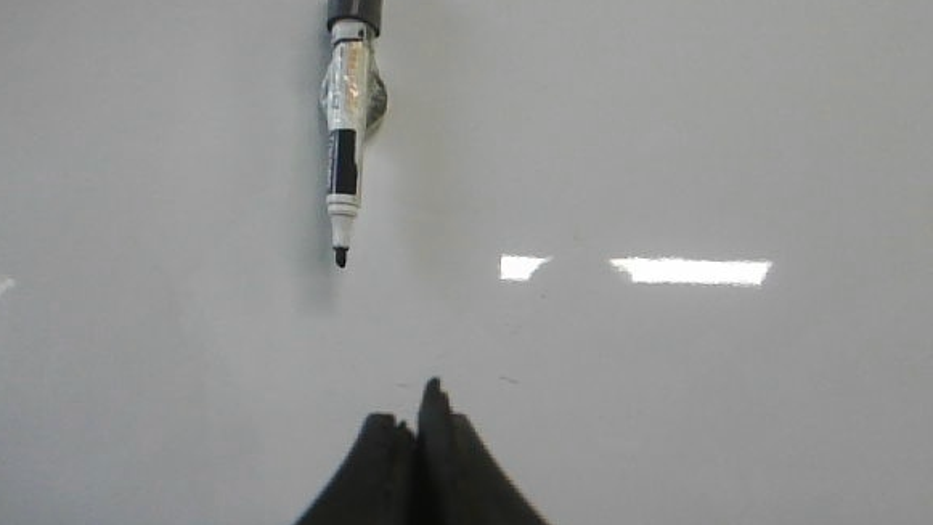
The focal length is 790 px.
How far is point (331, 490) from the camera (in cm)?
9.8
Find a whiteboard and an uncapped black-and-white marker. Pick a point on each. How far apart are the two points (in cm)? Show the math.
Whiteboard: pixel (741, 118), depth ≈ 35.0 cm
Uncapped black-and-white marker: pixel (346, 118), depth ≈ 33.5 cm
Offset across the image ≈ 17.3 cm
Depth offset = 35.0 - 33.5 = 1.5 cm
Straight-line distance = √(offset across the image² + depth offset²) = √(17.3² + 1.5²) = 17.4 cm
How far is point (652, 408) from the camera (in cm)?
34.6
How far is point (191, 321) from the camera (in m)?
0.356
